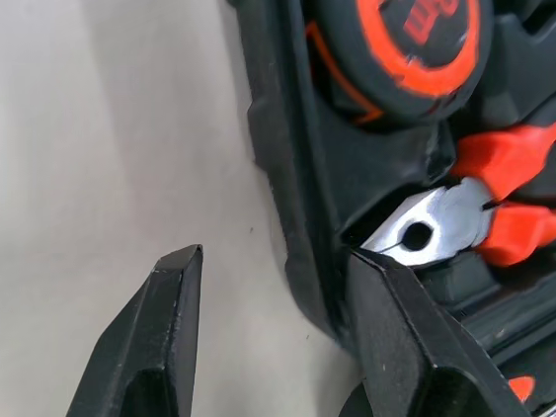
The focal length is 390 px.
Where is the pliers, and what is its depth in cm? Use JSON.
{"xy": [442, 221], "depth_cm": 11.4}
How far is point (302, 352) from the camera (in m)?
0.12
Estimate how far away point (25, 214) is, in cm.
9.0
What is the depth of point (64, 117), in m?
0.09
